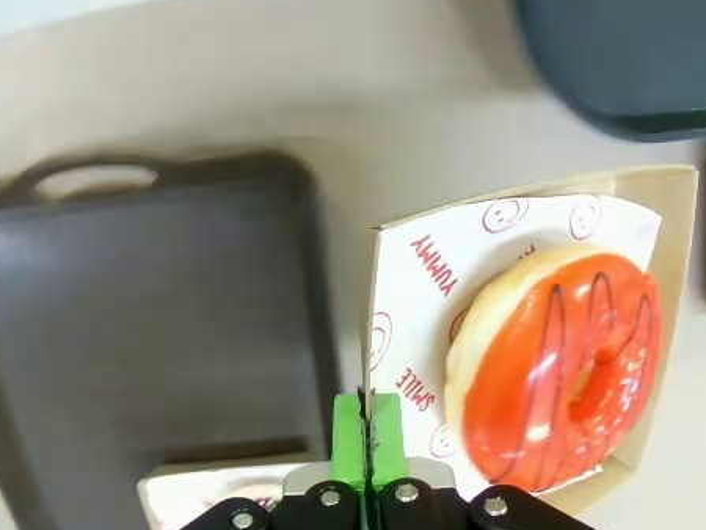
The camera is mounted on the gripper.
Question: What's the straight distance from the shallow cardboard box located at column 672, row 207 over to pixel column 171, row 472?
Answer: 13.8 inches

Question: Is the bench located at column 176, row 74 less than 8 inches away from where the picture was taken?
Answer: no

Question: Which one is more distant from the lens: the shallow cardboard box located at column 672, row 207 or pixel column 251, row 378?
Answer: pixel column 251, row 378

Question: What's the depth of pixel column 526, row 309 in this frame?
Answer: 5.8 inches

